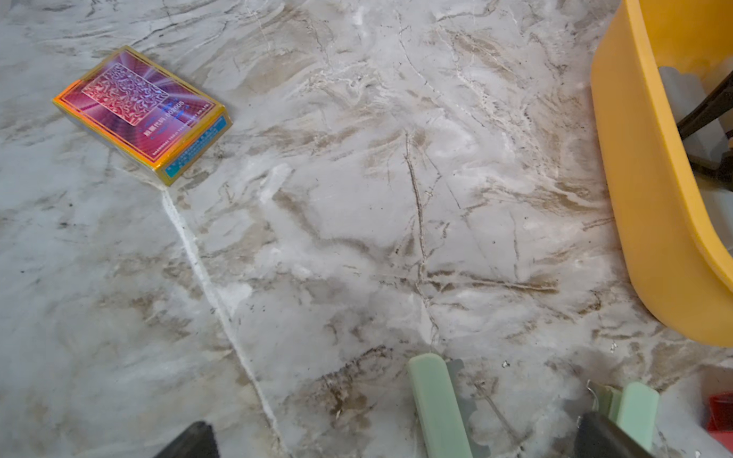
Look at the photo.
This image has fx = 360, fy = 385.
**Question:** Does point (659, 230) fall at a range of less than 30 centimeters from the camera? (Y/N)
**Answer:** Y

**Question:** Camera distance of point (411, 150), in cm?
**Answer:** Looks like 24.7 centimeters.

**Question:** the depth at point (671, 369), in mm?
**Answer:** Maybe 187 millimeters.

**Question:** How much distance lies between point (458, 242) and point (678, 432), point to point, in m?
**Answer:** Close to 0.147 meters.

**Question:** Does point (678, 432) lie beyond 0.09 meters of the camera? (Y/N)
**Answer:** Y

